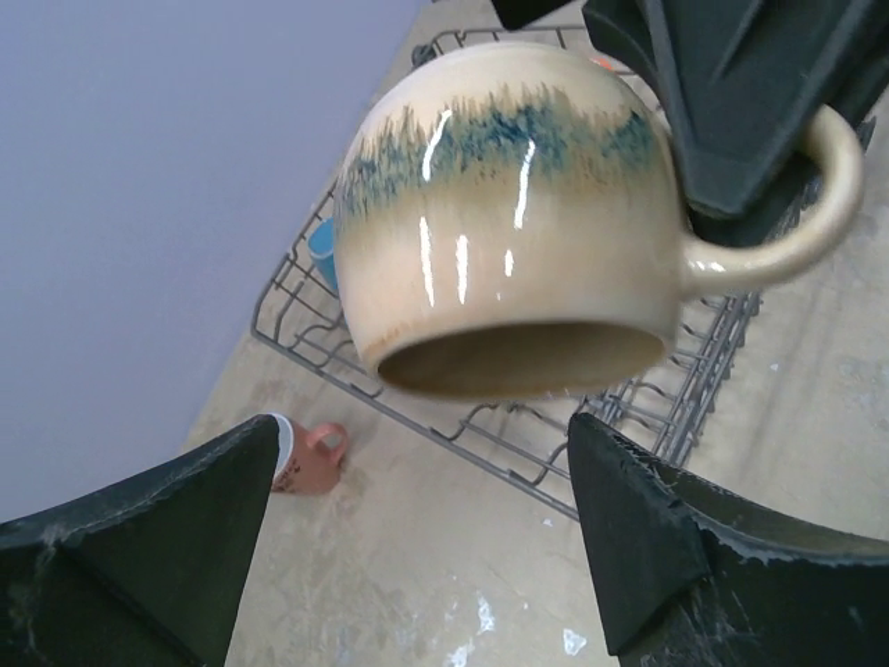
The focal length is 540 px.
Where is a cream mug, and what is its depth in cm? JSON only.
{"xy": [520, 257], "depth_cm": 11.2}
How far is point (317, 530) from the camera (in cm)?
52.6
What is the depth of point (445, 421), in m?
0.517
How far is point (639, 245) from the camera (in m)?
0.120
